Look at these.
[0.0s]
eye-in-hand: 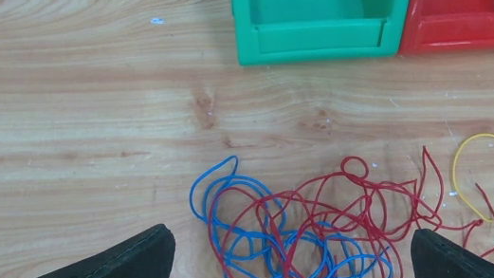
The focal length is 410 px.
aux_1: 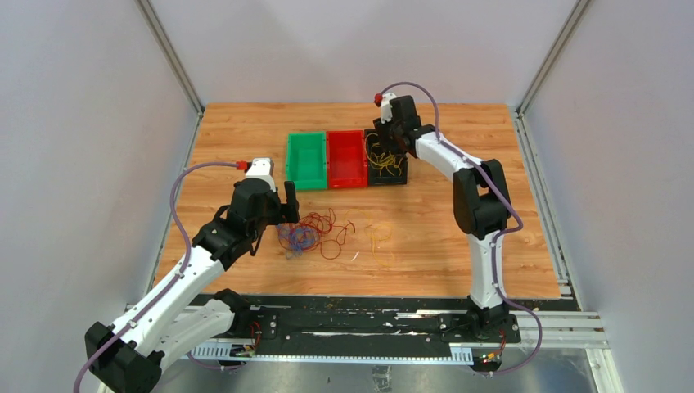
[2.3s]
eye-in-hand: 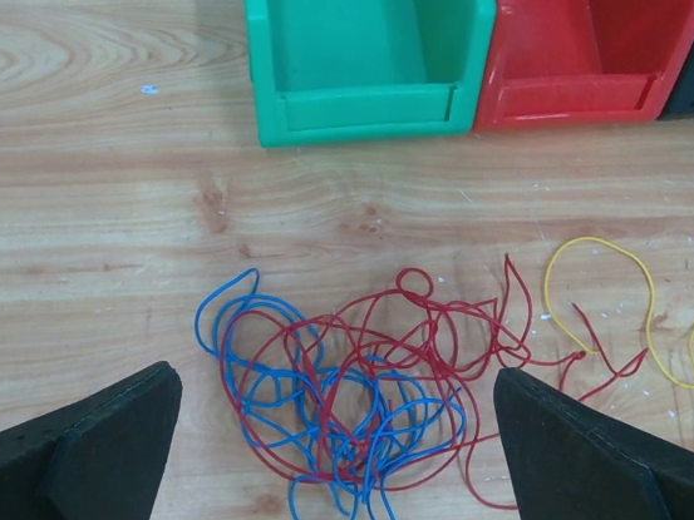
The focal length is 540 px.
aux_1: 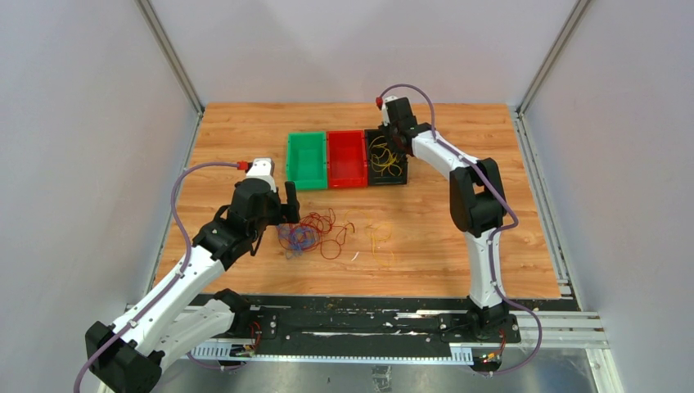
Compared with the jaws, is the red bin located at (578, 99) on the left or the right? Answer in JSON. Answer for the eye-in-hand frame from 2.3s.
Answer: {"value": "right"}
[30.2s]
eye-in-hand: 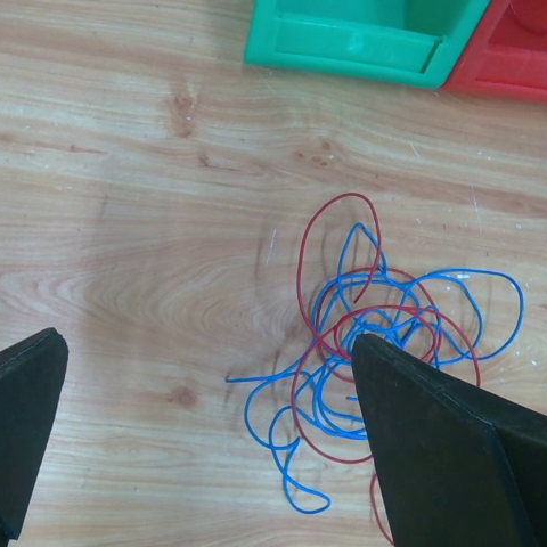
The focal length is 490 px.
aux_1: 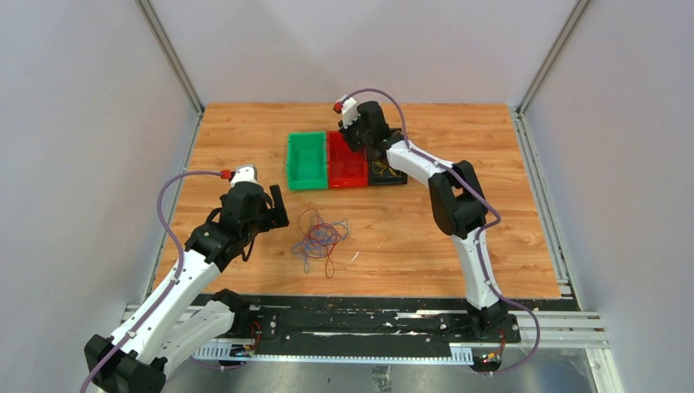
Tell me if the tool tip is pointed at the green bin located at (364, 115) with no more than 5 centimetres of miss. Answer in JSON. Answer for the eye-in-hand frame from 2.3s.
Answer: {"value": true}
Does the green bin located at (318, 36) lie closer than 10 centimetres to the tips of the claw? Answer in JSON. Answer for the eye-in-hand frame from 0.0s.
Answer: {"value": false}
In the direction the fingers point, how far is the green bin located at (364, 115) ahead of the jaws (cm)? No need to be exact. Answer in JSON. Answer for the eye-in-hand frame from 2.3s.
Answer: {"value_cm": 19}
